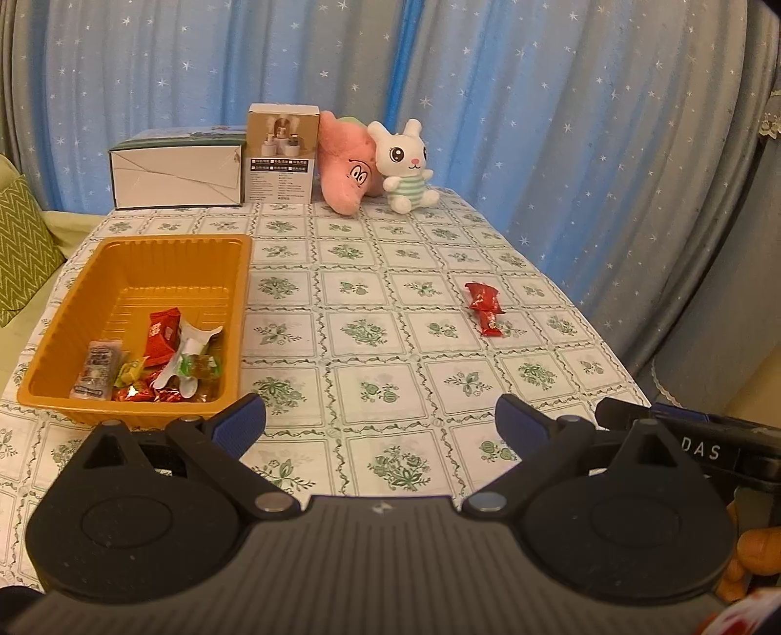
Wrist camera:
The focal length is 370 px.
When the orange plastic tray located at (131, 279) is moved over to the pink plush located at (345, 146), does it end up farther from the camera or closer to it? farther
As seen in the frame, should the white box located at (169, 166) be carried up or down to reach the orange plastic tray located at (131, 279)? down
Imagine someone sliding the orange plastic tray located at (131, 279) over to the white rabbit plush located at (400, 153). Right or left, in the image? right
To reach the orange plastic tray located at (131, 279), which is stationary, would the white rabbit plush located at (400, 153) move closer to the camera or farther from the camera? closer
